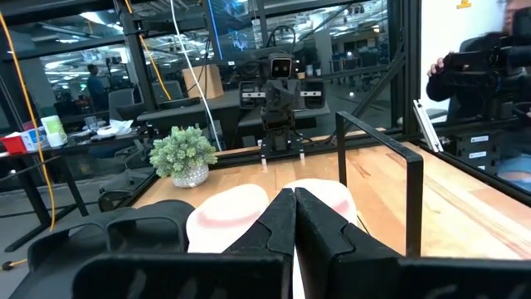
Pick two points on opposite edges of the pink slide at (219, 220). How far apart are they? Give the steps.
Real span ≈ 12.2 cm
Edge pixels: (188, 248), (259, 187)
Apparent span = √((259 − 188)² + (248 − 187)²) = 94 px
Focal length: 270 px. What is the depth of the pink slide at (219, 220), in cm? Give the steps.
Depth = focal length × real span / apparent span = 270 × 12.2 / 94 = 35.0 cm
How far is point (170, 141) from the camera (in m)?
0.627
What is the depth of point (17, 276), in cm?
187.0
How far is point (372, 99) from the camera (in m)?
0.711
